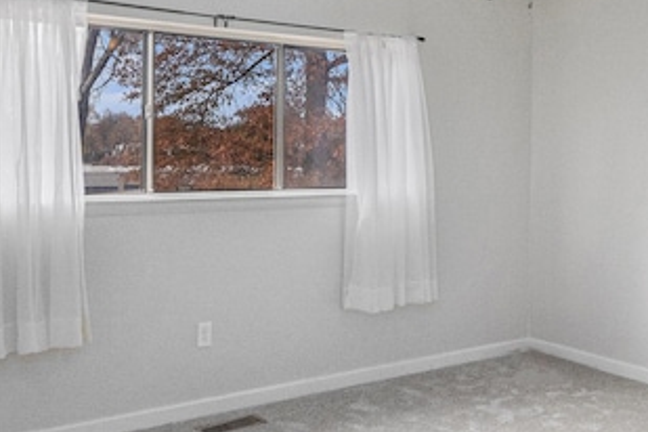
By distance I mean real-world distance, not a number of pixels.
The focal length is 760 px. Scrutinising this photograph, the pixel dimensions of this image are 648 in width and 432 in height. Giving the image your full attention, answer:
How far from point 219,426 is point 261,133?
1.54m

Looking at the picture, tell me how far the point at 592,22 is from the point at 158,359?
328 centimetres

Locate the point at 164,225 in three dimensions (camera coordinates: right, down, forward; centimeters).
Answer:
(-78, 4, 370)

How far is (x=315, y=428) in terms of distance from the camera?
12.2 ft

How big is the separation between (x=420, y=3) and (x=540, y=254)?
186cm

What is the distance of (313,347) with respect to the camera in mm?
4258

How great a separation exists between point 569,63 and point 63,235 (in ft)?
10.9

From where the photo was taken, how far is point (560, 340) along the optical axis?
5079 millimetres

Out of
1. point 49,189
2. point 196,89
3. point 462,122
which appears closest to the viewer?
point 49,189

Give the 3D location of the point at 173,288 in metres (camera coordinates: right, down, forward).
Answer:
(-0.75, 0.35, 3.74)

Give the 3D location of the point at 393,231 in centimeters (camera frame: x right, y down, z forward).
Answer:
(39, 9, 438)

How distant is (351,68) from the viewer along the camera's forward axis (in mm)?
4222

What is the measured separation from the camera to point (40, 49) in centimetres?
322

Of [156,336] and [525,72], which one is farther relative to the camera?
[525,72]

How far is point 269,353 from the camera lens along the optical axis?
4091mm

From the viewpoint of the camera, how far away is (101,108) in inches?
142

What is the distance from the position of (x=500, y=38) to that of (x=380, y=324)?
2.00 metres

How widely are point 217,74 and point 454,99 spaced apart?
1.59m

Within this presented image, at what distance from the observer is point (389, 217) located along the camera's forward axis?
14.3 feet

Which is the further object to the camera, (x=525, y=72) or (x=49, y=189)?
(x=525, y=72)

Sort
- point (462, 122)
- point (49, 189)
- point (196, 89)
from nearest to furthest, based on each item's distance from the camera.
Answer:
point (49, 189), point (196, 89), point (462, 122)

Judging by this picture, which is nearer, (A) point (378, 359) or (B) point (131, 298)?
(B) point (131, 298)

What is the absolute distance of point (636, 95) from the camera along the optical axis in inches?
180
